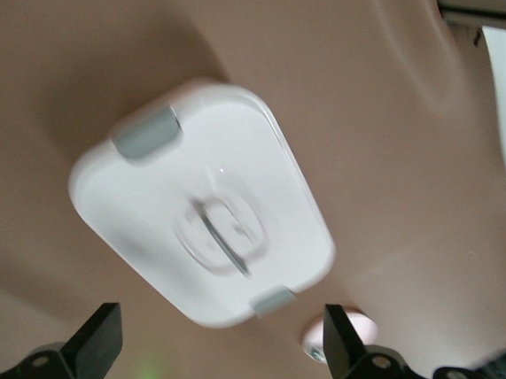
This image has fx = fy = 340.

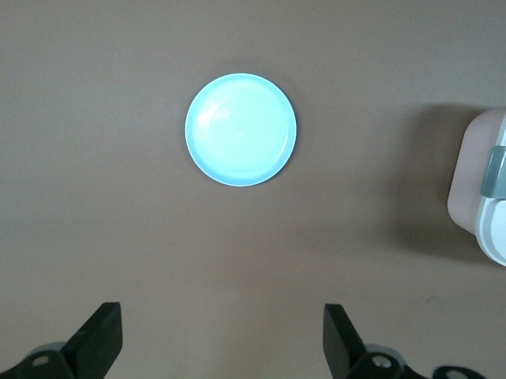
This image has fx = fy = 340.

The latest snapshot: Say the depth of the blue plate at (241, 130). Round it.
roughly 58cm

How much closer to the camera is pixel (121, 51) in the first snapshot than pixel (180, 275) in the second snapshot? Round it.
20cm

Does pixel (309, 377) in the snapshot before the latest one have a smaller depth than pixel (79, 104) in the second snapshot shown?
no

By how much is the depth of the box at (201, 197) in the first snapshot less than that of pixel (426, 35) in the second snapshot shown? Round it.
16cm

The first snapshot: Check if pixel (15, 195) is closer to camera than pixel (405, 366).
no

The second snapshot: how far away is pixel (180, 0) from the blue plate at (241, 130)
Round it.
roughly 23cm

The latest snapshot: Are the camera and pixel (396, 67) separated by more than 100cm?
no

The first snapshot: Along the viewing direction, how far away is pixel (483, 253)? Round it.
roughly 84cm

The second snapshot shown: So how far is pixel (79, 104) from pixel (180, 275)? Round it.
roughly 36cm

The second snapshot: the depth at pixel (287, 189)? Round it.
roughly 60cm

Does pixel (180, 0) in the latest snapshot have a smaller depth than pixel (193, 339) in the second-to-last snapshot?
yes

